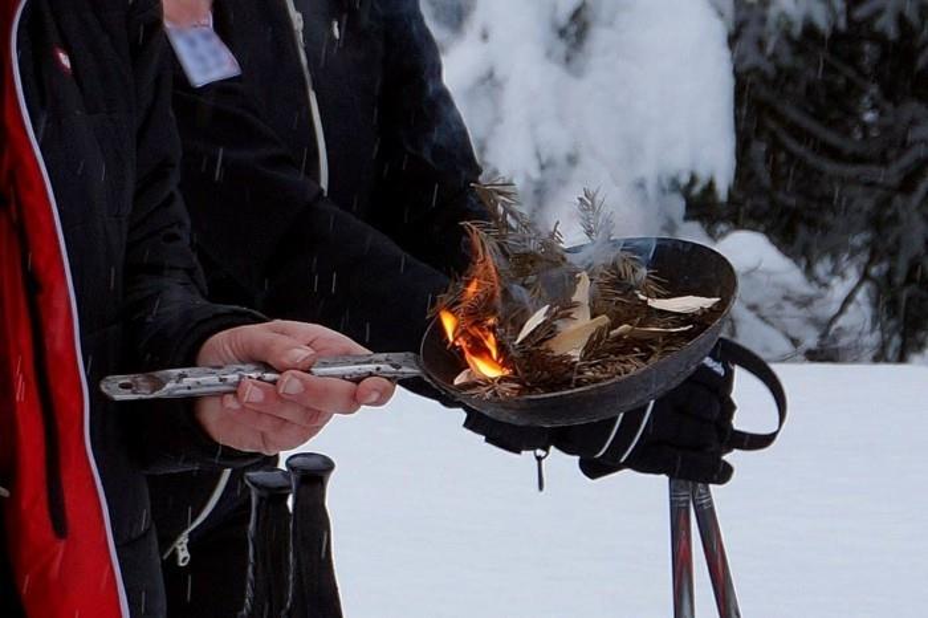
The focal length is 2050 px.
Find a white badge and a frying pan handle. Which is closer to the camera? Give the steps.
White badge: at (202, 53), depth ≈ 158.0 cm
Frying pan handle: at (253, 371), depth ≈ 119.3 cm
Comparison: 119.3 < 158.0
Closer: frying pan handle
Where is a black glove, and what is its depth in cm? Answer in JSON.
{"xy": [644, 431], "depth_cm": 148.1}
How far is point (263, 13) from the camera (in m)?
1.582
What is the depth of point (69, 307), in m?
1.226
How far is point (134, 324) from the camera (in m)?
1.318
